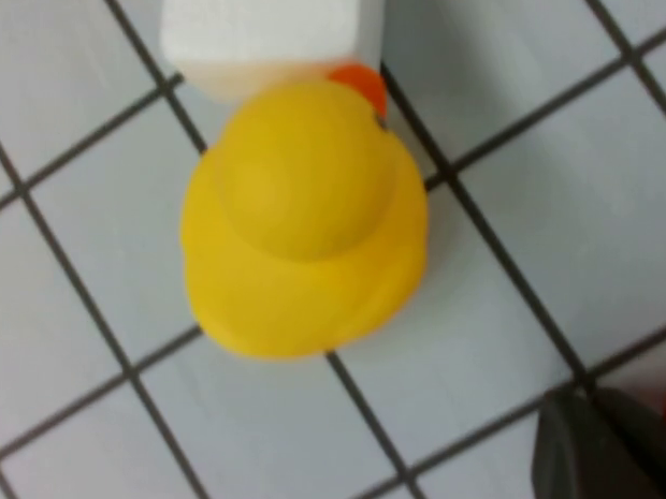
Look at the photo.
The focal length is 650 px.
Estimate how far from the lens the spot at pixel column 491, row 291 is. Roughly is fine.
Roughly 14 cm from the viewpoint.

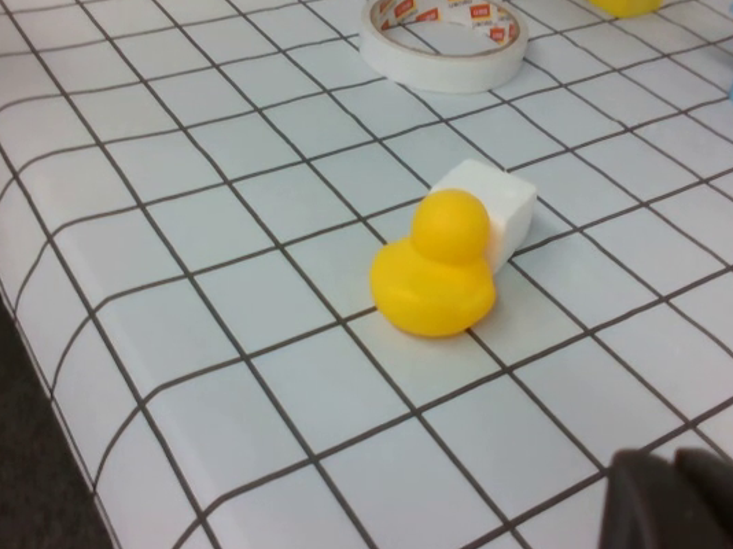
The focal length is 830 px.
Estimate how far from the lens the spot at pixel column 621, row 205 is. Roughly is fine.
Roughly 37 cm from the viewpoint.

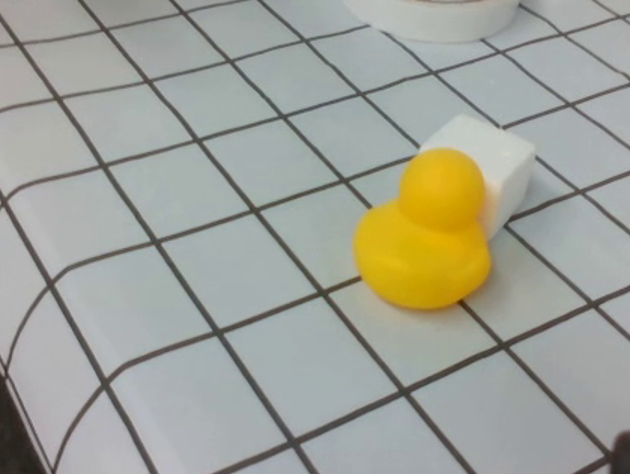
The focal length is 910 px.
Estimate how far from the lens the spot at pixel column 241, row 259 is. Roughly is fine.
Roughly 31 cm from the viewpoint.

